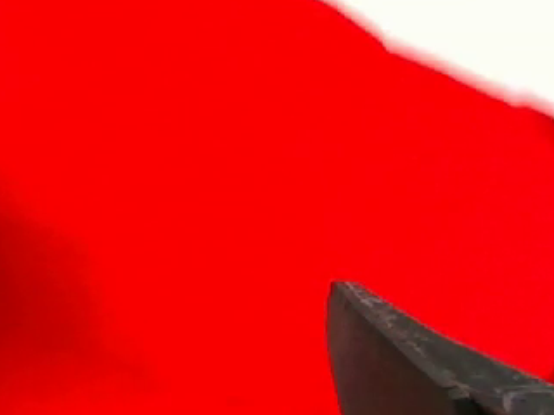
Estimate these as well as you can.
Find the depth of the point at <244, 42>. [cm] ~31.0 cm.
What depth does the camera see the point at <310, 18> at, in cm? ~32.2 cm.
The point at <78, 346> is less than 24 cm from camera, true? No.
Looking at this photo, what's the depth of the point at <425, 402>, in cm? ~9.7 cm.
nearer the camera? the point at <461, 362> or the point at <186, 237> The point at <461, 362>.
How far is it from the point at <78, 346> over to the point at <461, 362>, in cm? ~23.9 cm.
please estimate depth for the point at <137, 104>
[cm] ~29.3 cm.
